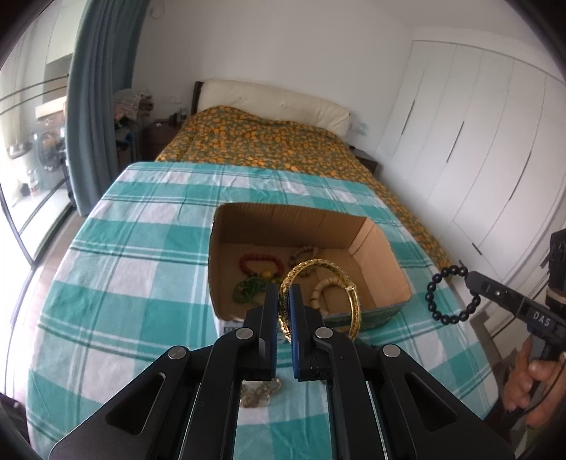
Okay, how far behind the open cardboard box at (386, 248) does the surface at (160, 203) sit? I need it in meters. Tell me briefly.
I'd say 0.08 meters.
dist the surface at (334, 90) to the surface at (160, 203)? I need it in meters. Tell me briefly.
2.44 meters or so.
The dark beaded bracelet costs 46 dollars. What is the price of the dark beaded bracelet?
46 dollars
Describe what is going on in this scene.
A black gripper holds a golden-brown ring-shaped band over a table covered with a teal and white checked cloth, where an open brown box holds several bracelet-like items. On the right, a hand is on a second black gripper near a dark beaded bracelet. A bed with a patterned cover and tall white cupboards are in the background.
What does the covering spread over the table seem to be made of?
Woven fabric
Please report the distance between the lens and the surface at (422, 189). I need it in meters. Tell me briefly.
About 1.96 meters from the camera.
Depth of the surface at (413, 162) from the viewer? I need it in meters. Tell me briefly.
Looks like 2.06 meters.
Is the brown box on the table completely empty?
No, there are several bracelet-like items in it.
